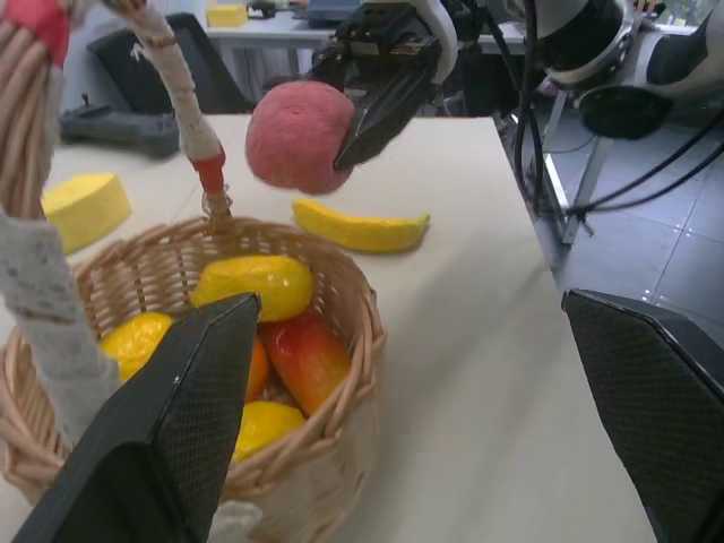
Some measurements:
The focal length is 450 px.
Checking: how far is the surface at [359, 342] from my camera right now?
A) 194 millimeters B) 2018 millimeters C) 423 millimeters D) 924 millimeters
A
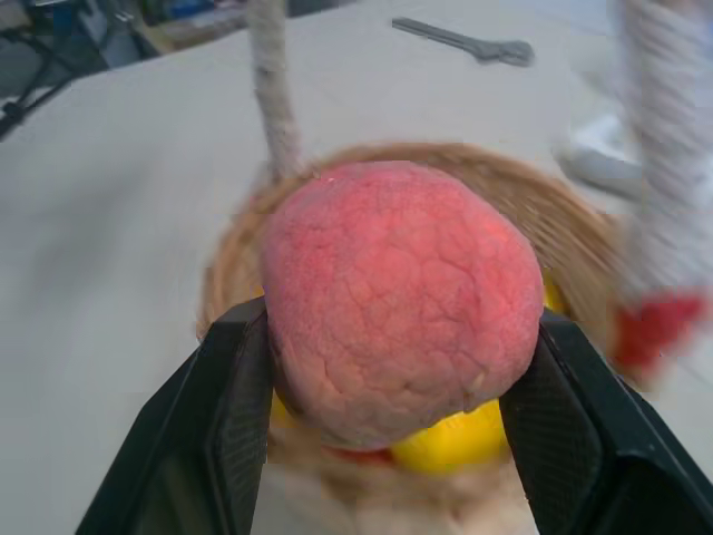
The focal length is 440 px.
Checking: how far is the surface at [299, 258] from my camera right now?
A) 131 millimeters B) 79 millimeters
B
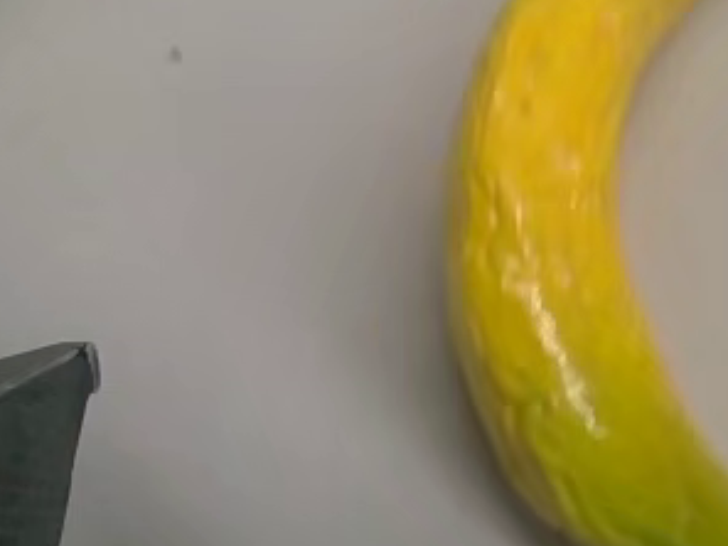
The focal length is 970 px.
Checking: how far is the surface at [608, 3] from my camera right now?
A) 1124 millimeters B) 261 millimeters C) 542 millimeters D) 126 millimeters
D
